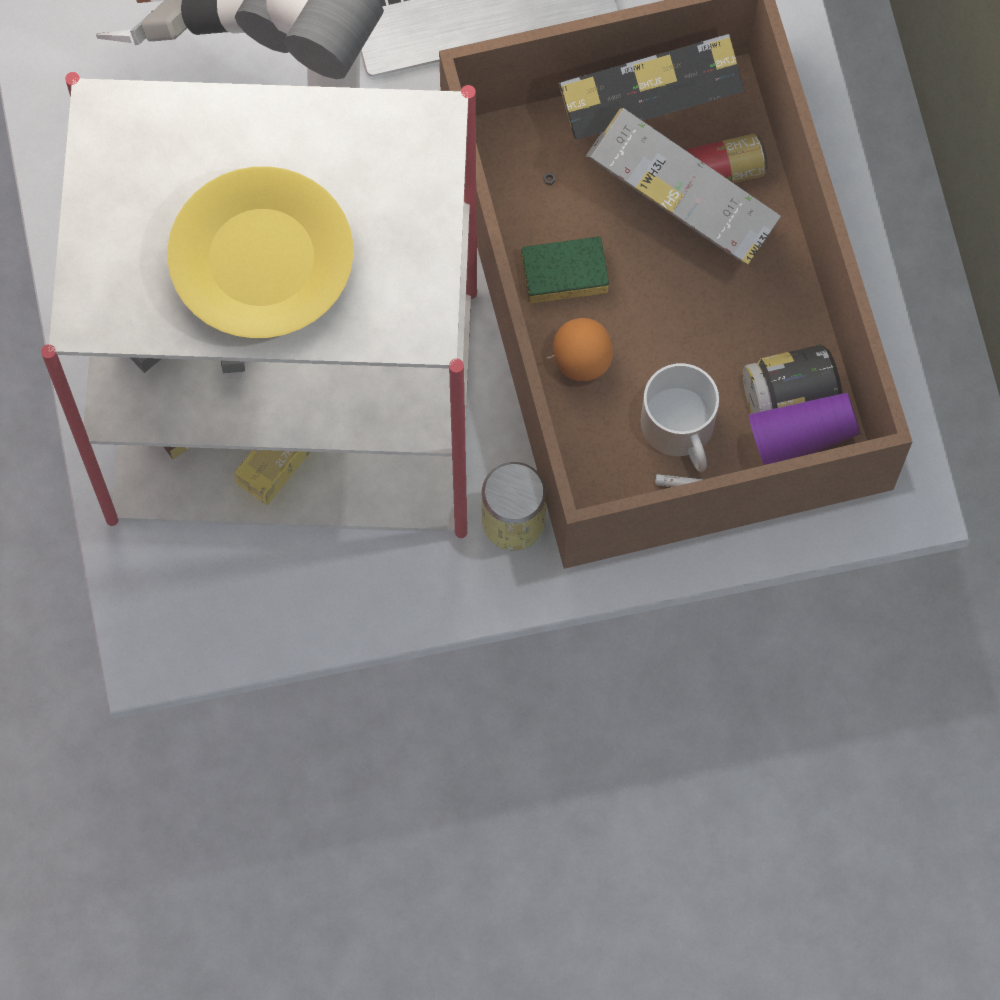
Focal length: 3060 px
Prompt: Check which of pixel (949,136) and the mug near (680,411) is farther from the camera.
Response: pixel (949,136)

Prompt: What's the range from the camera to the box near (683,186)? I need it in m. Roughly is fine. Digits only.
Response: 3.5

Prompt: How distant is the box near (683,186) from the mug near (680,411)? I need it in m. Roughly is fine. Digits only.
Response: 0.3

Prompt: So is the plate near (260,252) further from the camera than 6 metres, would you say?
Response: No.

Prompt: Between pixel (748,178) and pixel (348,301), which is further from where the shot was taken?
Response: pixel (748,178)

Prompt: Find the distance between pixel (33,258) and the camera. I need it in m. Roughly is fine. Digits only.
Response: 3.7

